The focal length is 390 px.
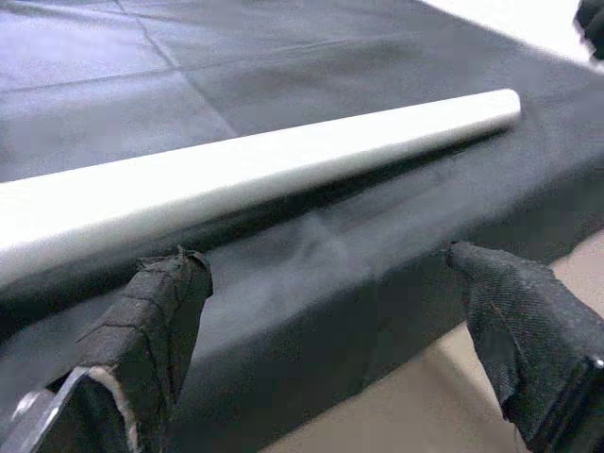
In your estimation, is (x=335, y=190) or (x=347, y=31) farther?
(x=347, y=31)

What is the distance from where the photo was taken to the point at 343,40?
0.478m

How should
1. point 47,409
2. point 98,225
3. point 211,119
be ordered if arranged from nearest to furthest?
point 47,409, point 98,225, point 211,119

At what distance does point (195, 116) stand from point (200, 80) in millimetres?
69

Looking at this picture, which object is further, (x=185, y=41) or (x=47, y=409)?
(x=185, y=41)

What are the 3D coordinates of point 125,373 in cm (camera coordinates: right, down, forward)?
(-2.9, 2.3, 6.1)

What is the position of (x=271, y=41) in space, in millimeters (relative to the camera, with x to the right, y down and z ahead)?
(-42, -219, 453)

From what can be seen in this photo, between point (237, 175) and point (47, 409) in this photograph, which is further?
point (237, 175)

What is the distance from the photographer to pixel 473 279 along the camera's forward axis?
0.091 m

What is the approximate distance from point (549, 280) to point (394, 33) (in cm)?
52.1

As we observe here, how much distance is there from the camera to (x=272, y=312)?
18.3cm

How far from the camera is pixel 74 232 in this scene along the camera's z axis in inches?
6.38

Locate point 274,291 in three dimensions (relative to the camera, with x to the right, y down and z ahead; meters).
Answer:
(-0.016, 0.032, 0.190)

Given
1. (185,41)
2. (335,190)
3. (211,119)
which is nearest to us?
(335,190)

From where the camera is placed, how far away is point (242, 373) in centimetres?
17.7

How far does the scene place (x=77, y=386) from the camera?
0.183 feet

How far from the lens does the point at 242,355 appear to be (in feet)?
0.570

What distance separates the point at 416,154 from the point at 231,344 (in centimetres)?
18.4

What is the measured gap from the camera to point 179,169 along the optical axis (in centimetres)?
18.6

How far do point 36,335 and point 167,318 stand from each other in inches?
5.16

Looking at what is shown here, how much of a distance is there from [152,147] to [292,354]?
17.9cm

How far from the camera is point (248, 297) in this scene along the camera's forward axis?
0.186m
